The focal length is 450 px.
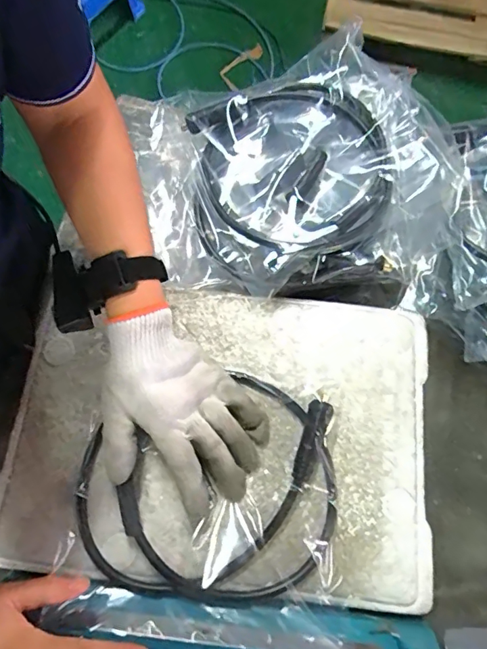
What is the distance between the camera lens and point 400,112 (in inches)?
19.88

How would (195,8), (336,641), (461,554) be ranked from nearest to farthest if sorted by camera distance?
(336,641)
(461,554)
(195,8)

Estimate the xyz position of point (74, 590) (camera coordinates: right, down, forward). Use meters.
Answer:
(-0.128, 0.201, 0.344)

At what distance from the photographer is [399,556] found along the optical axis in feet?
1.357

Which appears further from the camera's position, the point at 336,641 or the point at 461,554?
the point at 461,554

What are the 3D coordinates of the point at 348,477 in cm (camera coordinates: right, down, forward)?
(10.1, 14.7, 43.6)

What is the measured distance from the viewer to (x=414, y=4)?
1933mm

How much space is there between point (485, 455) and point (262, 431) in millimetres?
276

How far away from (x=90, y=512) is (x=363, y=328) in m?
0.320

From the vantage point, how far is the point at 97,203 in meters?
0.386

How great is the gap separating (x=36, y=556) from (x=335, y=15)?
191.9 centimetres

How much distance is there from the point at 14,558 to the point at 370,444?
34.4 cm

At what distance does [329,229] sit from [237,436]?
227 millimetres

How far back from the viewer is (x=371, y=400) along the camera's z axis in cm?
46.1

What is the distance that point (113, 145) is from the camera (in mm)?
384

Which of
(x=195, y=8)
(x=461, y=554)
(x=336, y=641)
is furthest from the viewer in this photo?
(x=195, y=8)

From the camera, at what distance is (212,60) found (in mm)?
1765

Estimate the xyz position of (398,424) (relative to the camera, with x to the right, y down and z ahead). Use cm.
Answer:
(15.6, 10.0, 45.6)

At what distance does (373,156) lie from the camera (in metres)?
0.504

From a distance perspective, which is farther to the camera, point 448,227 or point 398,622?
point 448,227

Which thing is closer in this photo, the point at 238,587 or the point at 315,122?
the point at 238,587

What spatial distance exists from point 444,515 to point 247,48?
5.969ft

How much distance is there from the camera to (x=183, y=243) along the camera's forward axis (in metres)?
0.517
